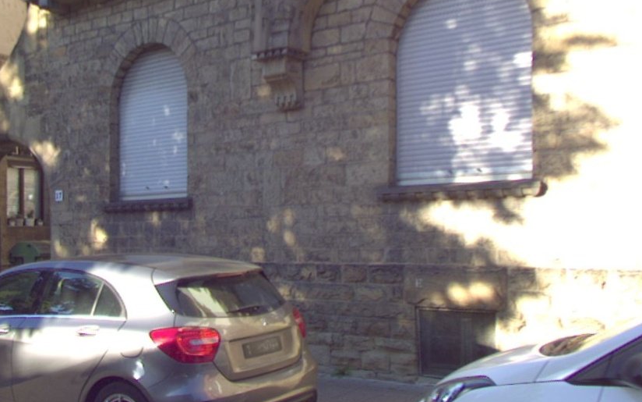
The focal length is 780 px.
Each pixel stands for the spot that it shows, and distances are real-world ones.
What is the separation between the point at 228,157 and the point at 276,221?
101 cm

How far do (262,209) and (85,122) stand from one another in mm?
3307

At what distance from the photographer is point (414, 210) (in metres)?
8.06

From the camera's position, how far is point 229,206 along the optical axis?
9255mm

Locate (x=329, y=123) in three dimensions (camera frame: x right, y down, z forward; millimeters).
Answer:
(66, -807, 8575)

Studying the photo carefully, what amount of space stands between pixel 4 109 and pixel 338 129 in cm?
594

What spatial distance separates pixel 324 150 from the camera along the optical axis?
8587 millimetres

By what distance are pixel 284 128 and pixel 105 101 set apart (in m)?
3.01

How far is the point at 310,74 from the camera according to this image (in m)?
8.70

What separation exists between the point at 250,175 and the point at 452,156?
7.68 feet

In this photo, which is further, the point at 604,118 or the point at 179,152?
the point at 179,152

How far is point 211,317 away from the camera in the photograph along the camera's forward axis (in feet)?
16.4

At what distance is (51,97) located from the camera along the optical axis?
11031mm

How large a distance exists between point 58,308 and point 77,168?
5693 mm

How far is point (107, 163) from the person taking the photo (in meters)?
10.4

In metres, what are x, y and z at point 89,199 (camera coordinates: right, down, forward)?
(-3.21, -0.04, 10.52)

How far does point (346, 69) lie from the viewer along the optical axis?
8.50m

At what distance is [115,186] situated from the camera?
34.2ft

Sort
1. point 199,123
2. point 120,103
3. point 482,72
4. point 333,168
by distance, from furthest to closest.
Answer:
point 120,103, point 199,123, point 333,168, point 482,72

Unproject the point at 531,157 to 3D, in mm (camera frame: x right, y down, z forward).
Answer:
(1903, -385, 7708)

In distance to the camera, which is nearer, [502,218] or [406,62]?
[502,218]

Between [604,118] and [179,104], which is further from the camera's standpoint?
[179,104]

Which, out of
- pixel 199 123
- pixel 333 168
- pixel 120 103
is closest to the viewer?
pixel 333 168
